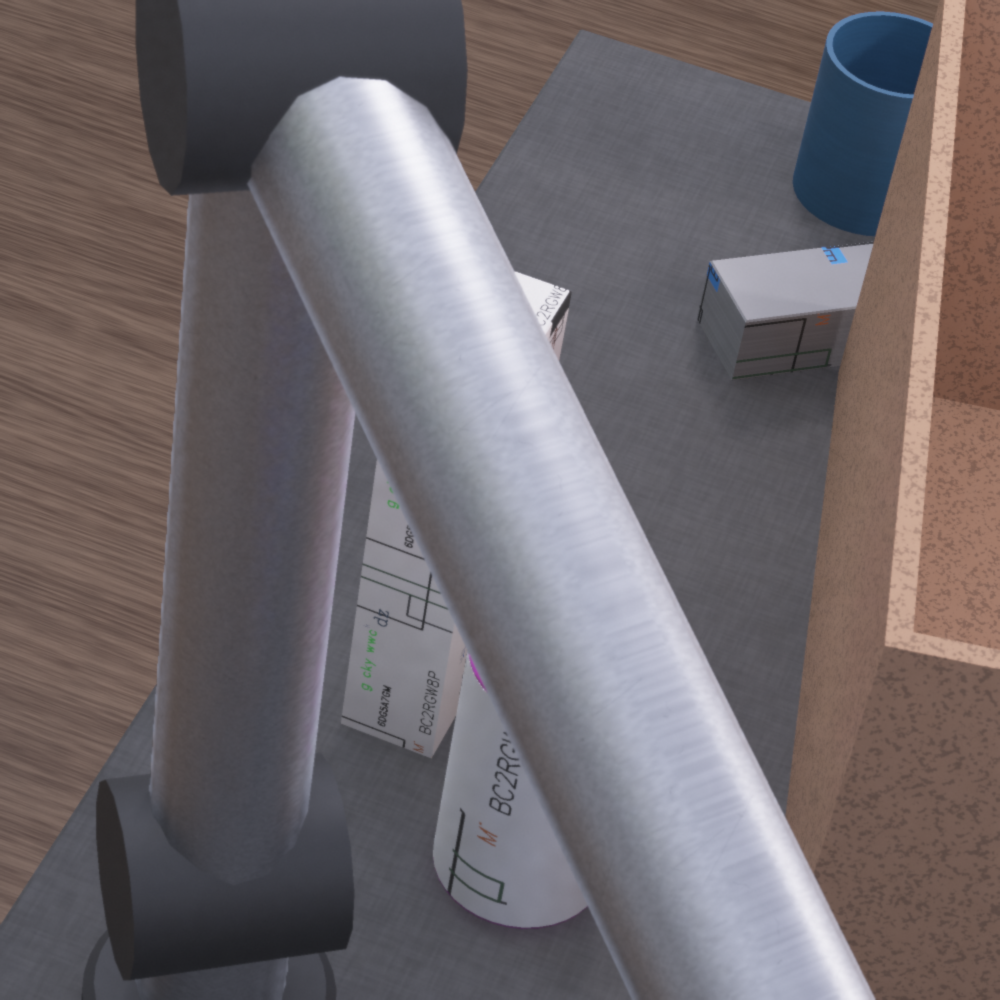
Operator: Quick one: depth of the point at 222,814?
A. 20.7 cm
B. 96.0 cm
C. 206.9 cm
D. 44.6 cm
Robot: B. 96.0 cm
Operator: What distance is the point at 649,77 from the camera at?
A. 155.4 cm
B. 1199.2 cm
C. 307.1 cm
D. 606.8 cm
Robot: A. 155.4 cm
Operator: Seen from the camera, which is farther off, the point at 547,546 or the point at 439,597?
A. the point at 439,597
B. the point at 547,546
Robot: A. the point at 439,597
